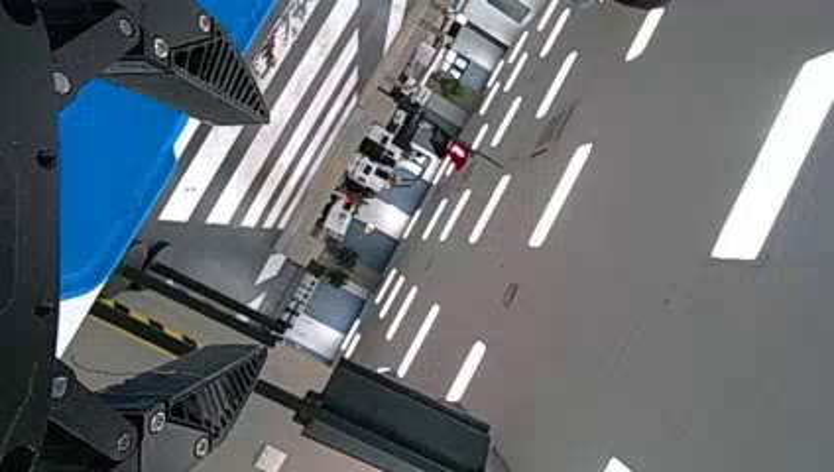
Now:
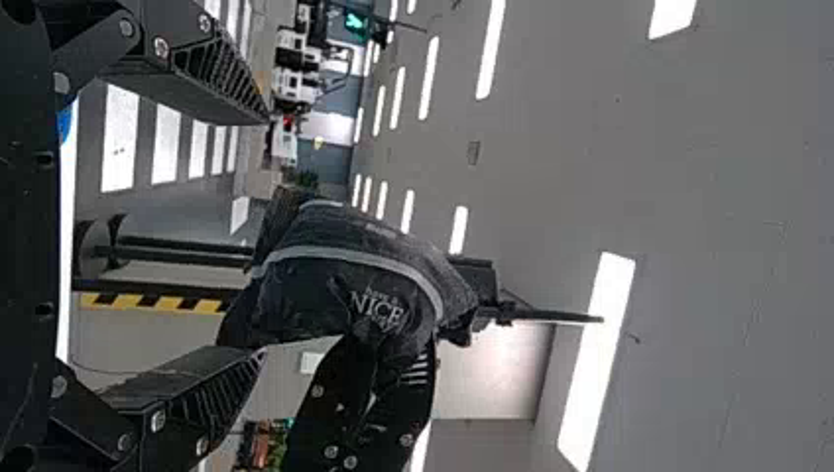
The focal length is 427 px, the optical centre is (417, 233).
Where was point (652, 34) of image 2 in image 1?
[715, 253]
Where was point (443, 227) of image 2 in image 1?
[457, 354]
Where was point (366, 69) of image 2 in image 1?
[436, 179]
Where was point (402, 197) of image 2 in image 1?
[426, 309]
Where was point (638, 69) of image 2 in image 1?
[694, 281]
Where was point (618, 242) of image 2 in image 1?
[631, 454]
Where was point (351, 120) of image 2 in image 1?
[406, 217]
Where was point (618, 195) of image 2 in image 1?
[644, 401]
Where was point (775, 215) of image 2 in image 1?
out of view
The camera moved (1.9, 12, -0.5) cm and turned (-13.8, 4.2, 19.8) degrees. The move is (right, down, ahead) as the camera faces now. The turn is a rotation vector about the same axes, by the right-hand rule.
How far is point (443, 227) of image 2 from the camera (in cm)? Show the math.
Match in image 1: (457, 354)
Lens distortion: small
With the camera's turn undone = (457, 354) rotated by (13.8, -4.2, -19.8) degrees = (445, 235)
Disparity in y = 235 - 227 = 8 px, too small to triangulate
Estimated depth ≈ 499.3 cm
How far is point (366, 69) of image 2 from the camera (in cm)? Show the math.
Match in image 1: (436, 179)
Lens distortion: small
With the camera's turn undone = (436, 179) rotated by (13.8, -4.2, -19.8) degrees = (366, 73)
Disparity in y = 73 - 69 = 4 px, too small to triangulate
Estimated depth ≈ 937.6 cm
